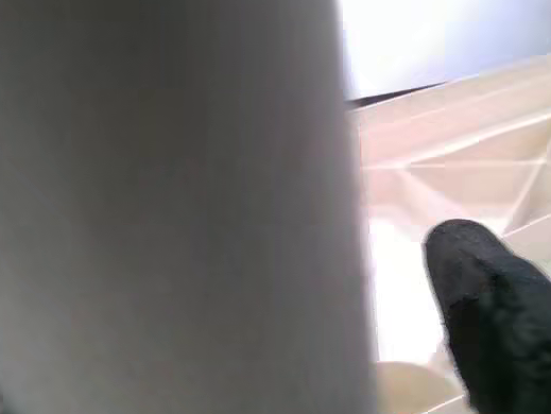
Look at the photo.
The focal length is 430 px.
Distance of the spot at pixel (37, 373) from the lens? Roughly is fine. 0.06 metres
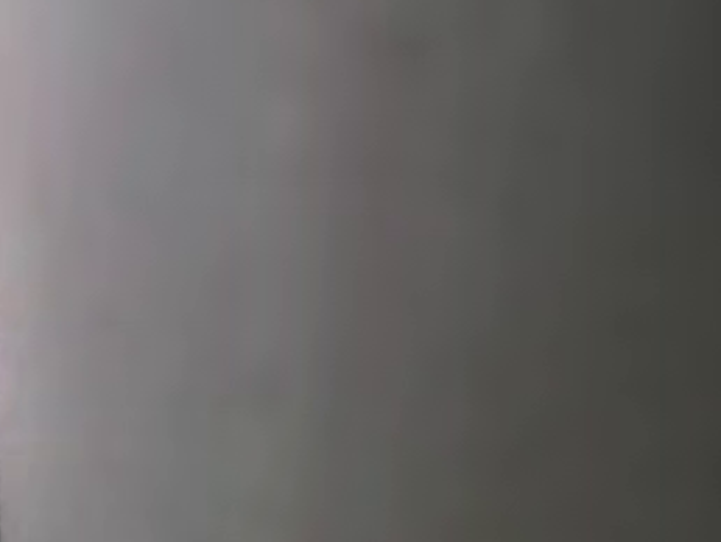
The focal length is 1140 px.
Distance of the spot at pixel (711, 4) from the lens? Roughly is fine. 0.05 metres
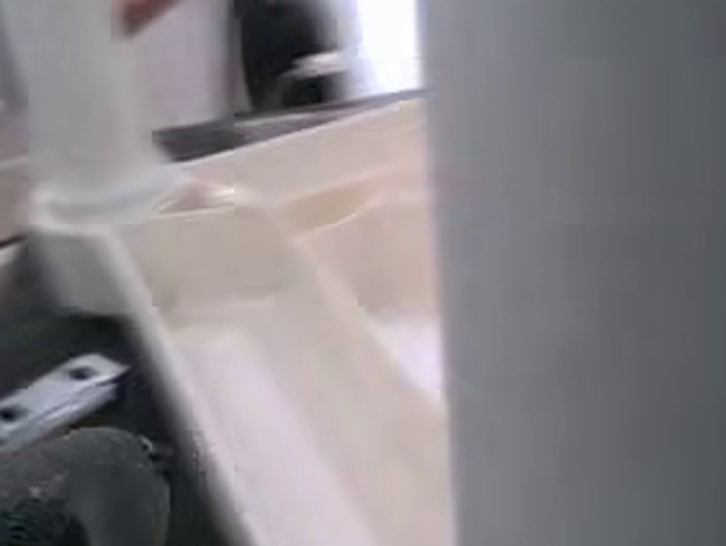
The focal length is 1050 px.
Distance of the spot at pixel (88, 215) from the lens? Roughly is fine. 0.40 metres
